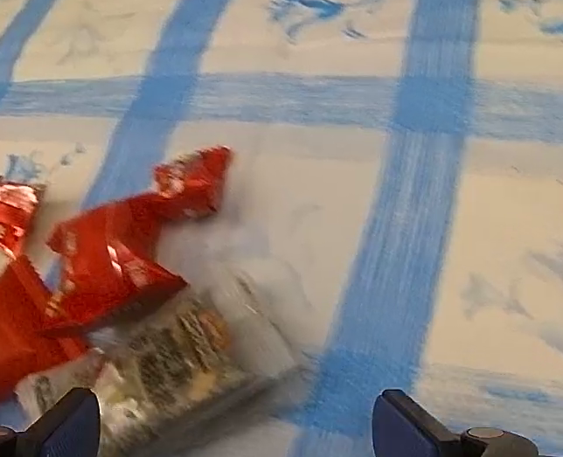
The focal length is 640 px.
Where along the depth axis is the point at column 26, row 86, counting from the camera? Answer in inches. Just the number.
12.4
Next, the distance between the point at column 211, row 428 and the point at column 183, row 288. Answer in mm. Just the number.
45
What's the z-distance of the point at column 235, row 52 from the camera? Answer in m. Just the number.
0.282
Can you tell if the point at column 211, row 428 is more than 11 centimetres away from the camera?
Yep.
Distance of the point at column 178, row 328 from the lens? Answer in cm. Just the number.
19.3
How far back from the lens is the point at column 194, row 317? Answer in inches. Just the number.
7.6
